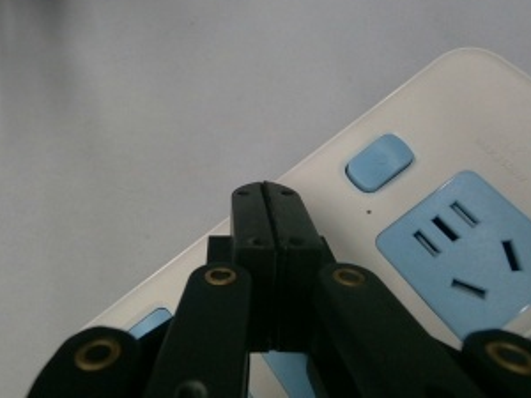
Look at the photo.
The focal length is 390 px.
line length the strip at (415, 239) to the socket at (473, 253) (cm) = 1.4
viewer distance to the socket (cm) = 9.8
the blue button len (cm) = 1.9
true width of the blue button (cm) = 1.2
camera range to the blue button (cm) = 11.1
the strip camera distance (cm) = 10.2
